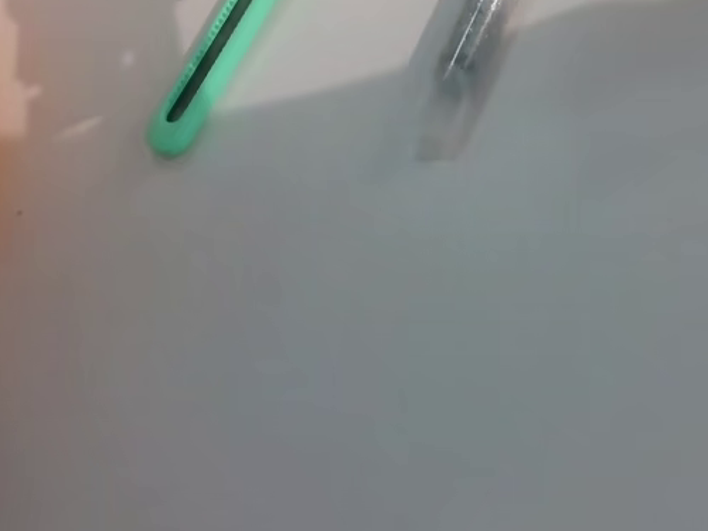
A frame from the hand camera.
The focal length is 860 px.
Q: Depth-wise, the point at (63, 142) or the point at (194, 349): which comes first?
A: The point at (194, 349)
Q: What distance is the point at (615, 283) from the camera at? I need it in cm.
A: Roughly 23.1 cm
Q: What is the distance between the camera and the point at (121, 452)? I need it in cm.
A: Roughly 24.4 cm
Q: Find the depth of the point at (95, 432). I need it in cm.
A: Roughly 24.8 cm
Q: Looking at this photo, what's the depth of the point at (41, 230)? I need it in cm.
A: Roughly 28.1 cm
